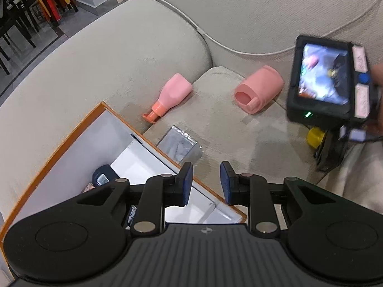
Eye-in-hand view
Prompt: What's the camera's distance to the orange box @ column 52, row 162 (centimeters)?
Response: Around 21.0 centimeters.

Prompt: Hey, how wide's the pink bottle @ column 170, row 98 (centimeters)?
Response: Approximately 3.5 centimeters.

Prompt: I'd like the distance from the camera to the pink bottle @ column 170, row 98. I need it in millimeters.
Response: The depth is 352 millimeters.

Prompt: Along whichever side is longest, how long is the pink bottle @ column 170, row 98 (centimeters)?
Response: Around 9.9 centimeters, longest side.

